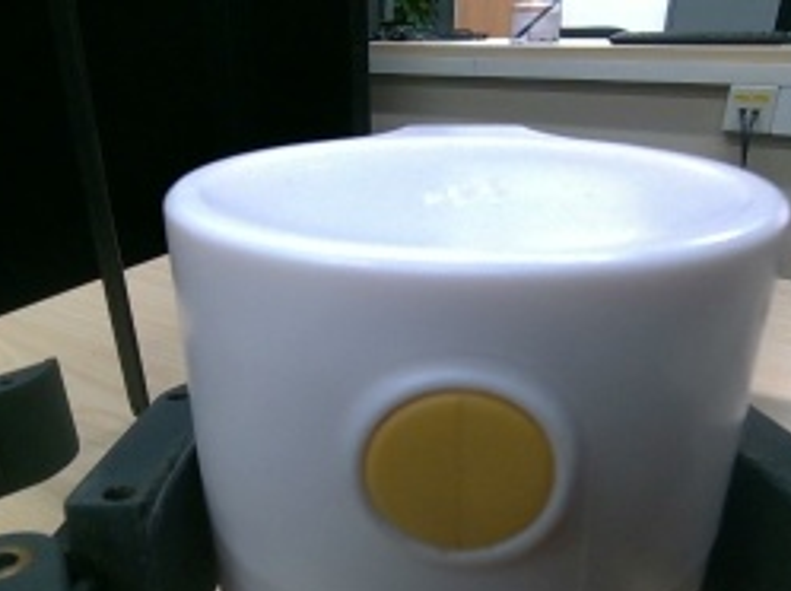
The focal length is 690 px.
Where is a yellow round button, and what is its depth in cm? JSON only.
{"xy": [455, 468], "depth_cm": 5.6}
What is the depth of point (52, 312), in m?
0.448
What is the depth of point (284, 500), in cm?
6.3
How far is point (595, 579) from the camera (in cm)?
6.3
